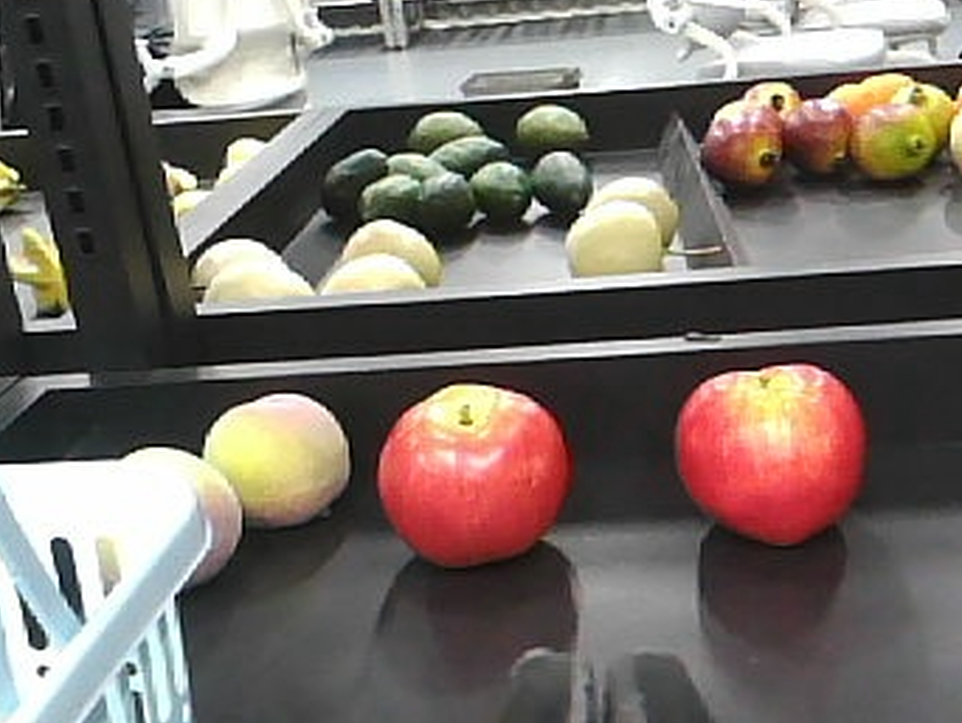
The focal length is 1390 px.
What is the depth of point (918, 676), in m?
0.61
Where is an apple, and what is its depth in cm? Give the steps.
Position in the image: (766, 437)
Opposite edges: (679, 454), (864, 454)
Apparent size = 864 − 679 = 185 px
True size ≈ 9.5 cm
Depth = focal length × true size ÷ apparent size = 1390 × 9.5 ÷ 185 = 71.4 cm
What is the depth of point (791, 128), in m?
1.40
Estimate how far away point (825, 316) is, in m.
0.92
